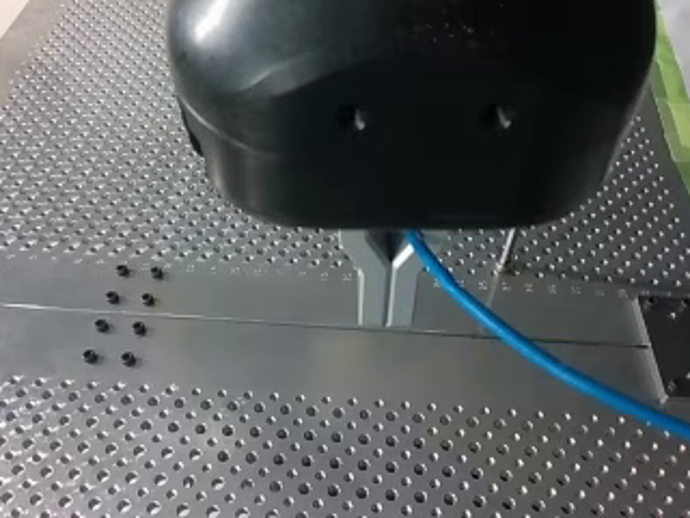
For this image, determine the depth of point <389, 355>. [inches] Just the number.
20.6

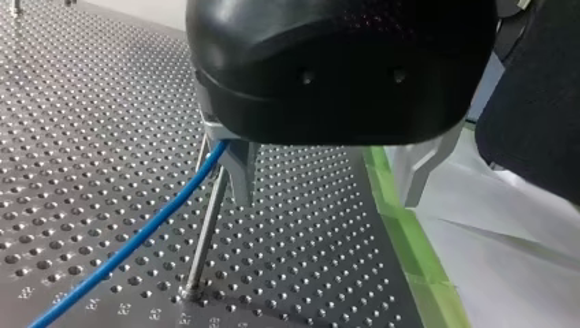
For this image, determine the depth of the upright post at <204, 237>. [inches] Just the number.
10.8

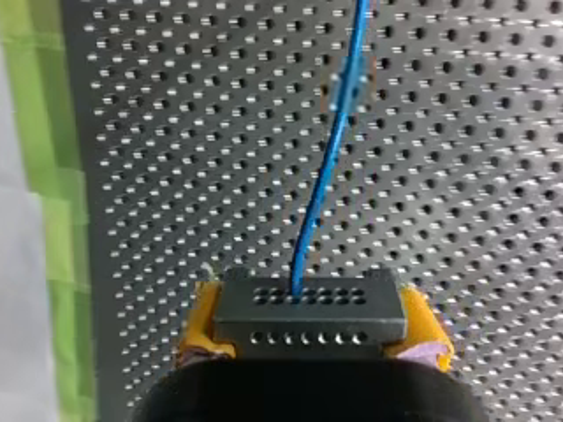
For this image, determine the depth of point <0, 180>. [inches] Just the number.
17.9

